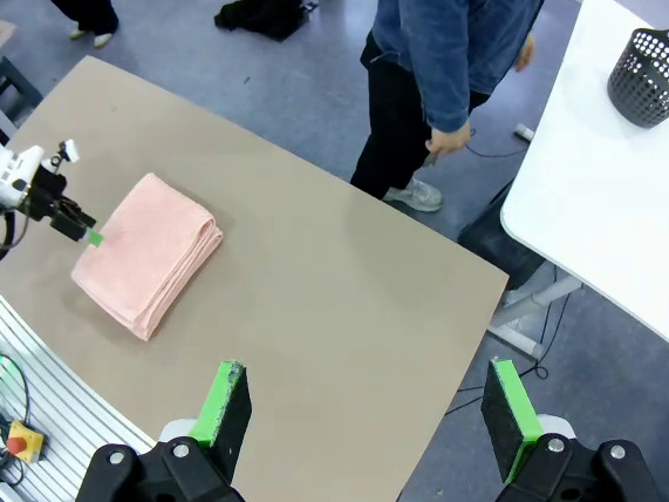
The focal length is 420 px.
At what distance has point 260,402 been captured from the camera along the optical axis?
67.4 centimetres

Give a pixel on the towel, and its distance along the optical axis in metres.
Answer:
(151, 255), 0.697 metres

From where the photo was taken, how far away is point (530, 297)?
1169 mm

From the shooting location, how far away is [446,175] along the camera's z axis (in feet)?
6.061

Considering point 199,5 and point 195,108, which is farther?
point 199,5

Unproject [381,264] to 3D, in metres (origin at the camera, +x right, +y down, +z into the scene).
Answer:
(0.085, 0.024, 0.763)

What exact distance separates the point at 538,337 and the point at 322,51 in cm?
175.3

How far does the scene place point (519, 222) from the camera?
808 millimetres

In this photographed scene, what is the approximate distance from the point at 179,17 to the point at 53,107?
5.510 feet

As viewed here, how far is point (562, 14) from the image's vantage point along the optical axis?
2.380m

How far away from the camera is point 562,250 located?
792 mm

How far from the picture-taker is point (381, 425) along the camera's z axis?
668mm

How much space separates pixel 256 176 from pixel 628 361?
70.29 inches

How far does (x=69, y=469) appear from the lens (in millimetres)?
730

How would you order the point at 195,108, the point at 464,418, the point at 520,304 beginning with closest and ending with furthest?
the point at 195,108, the point at 520,304, the point at 464,418

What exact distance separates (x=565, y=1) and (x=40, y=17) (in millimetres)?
3914

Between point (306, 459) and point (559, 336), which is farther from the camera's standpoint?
point (559, 336)

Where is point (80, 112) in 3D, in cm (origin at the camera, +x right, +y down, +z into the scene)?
(-62.8, -34.3, 87.5)
